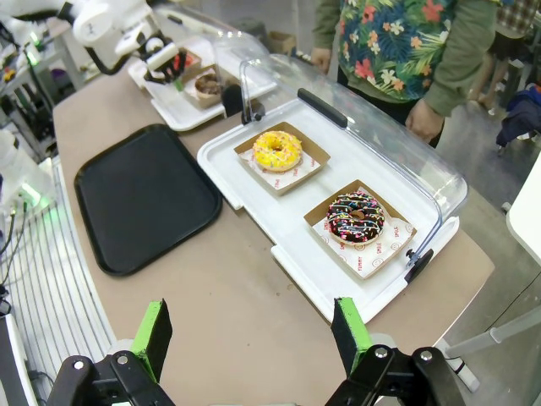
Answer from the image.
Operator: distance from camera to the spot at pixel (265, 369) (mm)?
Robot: About 393 millimetres.
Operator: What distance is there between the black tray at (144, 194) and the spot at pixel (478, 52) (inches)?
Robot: About 29.7 inches.
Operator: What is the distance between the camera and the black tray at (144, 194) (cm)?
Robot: About 58.3 centimetres.
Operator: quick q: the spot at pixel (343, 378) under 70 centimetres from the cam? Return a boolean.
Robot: True
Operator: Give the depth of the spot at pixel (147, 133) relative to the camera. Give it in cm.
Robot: About 68.9 centimetres.
